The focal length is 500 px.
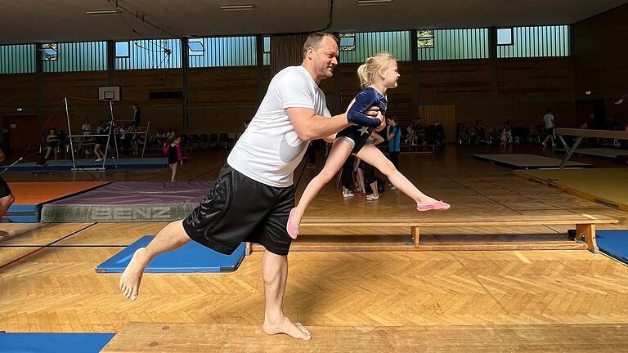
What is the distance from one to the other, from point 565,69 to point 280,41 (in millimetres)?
12813

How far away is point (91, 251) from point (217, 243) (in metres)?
3.17

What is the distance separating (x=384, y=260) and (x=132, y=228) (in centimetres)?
329

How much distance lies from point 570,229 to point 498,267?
70.2 inches

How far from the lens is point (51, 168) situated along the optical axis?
45.1 ft

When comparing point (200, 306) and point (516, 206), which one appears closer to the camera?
point (200, 306)

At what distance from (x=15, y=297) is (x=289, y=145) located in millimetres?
2679

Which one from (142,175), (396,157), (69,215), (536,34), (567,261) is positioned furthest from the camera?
(536,34)

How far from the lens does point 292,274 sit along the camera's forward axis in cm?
425

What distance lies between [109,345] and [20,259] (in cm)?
311

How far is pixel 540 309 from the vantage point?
3322 millimetres

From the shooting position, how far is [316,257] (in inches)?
189

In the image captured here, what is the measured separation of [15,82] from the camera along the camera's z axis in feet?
79.1

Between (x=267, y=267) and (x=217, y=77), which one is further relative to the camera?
(x=217, y=77)

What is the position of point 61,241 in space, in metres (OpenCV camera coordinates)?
(-2.78, 0.72, 5.51)

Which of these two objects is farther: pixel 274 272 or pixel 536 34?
pixel 536 34

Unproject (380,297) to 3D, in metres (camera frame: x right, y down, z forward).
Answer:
(0.49, 0.88, 3.65)

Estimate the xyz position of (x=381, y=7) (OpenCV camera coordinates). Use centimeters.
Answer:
(240, -600, 1778)

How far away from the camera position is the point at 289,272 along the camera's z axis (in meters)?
4.32

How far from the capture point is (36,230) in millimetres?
6113

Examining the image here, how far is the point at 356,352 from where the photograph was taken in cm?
220

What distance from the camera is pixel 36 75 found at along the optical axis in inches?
941

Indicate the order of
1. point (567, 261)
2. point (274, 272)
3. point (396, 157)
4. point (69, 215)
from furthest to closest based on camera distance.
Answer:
point (396, 157), point (69, 215), point (567, 261), point (274, 272)
